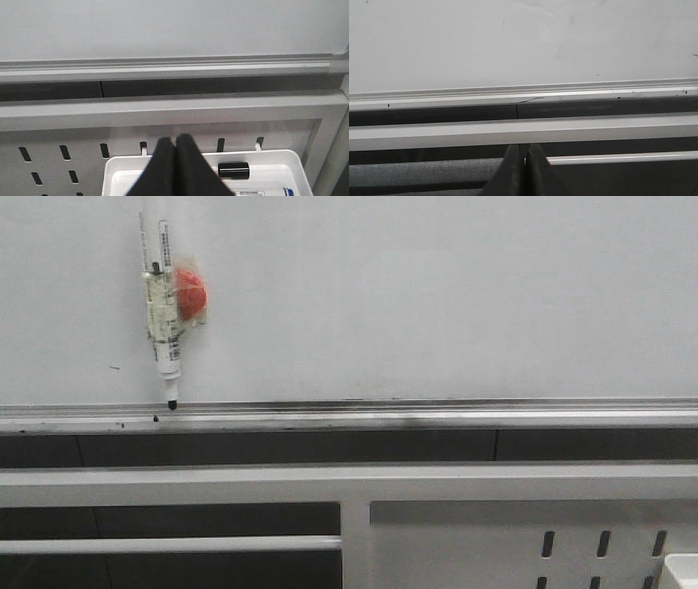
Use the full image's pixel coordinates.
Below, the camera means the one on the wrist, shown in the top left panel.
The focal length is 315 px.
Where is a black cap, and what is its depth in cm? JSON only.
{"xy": [234, 171], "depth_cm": 33.1}
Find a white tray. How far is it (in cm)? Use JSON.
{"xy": [278, 156], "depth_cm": 33.9}
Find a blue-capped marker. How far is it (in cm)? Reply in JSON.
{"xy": [262, 194], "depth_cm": 31.3}
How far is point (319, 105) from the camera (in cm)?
28.9
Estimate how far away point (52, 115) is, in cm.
28.0
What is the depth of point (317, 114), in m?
0.297
